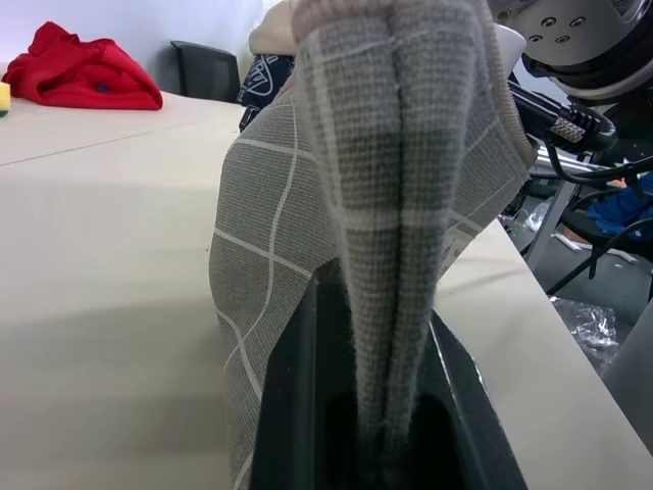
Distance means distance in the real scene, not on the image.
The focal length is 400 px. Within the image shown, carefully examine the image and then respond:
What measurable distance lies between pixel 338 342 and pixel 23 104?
57.7cm

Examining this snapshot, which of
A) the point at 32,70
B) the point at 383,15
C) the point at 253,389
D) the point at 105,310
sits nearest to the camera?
the point at 383,15

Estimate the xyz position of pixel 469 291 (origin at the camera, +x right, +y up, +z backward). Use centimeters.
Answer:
(10.3, -3.3, -28.5)

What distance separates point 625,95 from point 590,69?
36mm

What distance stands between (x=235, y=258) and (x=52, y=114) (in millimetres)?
468

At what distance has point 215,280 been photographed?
0.455 feet

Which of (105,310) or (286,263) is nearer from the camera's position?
(286,263)

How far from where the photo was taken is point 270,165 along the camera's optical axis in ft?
0.380

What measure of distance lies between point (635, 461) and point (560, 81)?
0.190 meters

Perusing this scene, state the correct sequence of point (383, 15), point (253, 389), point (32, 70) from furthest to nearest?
point (32, 70) → point (253, 389) → point (383, 15)

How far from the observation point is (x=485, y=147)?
9.8cm

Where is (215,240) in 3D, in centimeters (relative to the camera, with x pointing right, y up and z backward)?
(-3.7, 0.2, -13.6)

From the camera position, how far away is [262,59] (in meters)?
1.097

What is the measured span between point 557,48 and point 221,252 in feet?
0.612

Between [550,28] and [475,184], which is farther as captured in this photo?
[550,28]

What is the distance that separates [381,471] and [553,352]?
0.221 m

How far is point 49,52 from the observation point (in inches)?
19.75

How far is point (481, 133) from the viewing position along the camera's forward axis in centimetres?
9.5

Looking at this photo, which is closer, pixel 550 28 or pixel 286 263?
pixel 286 263

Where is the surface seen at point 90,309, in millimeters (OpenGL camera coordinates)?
(-102, -28, -174)

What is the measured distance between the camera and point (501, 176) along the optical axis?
10.5 centimetres

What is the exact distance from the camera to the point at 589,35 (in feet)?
0.603

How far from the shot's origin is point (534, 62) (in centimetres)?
21.2
